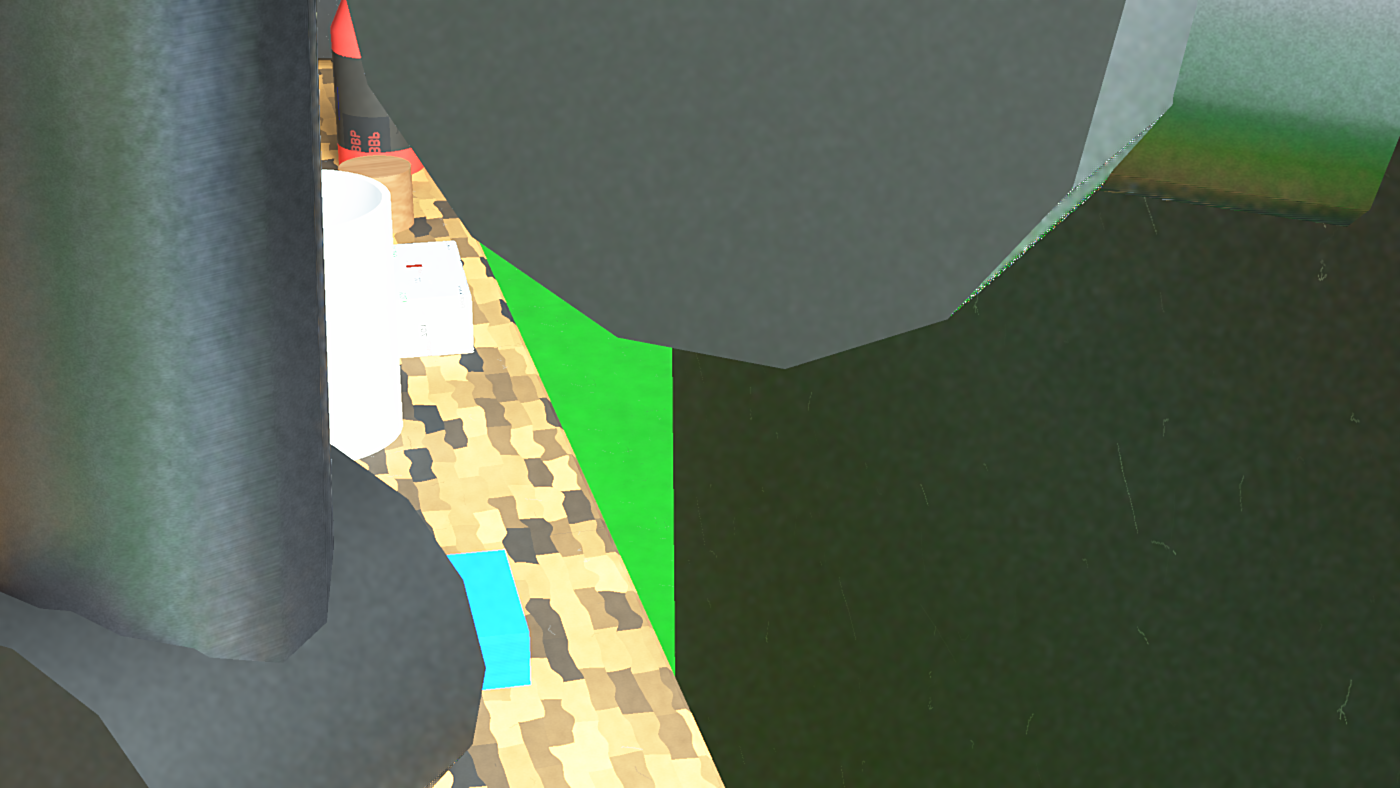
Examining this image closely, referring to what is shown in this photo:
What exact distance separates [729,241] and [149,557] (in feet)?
0.89

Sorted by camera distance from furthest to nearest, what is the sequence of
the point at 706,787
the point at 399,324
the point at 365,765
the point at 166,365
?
the point at 399,324 > the point at 706,787 > the point at 365,765 > the point at 166,365

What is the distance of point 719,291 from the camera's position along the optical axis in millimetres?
325

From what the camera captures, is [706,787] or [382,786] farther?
[706,787]

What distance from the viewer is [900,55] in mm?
301

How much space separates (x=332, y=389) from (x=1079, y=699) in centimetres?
36.7

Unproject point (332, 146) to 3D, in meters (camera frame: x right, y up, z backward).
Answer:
(-0.206, 0.139, -1.443)

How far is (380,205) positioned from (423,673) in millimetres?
450

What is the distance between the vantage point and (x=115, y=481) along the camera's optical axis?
1.795 feet

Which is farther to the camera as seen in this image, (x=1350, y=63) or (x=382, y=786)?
(x=382, y=786)

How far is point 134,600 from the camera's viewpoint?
22.04 inches

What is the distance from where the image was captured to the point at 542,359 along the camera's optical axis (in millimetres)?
3440

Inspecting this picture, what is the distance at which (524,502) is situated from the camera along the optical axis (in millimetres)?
1024

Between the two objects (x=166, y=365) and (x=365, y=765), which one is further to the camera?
(x=365, y=765)

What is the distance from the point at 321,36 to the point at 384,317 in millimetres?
571

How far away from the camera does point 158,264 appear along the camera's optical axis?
530mm

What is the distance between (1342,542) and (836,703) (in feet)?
2.40

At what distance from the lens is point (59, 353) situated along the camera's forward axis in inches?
21.13

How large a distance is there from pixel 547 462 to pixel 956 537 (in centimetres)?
32.6

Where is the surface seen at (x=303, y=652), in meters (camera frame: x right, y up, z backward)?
(-0.091, -0.059, -0.590)

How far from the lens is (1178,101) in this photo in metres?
0.33

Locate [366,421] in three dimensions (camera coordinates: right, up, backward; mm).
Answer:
(-137, -11, -1060)

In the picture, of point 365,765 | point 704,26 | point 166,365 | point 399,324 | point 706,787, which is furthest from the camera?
point 399,324
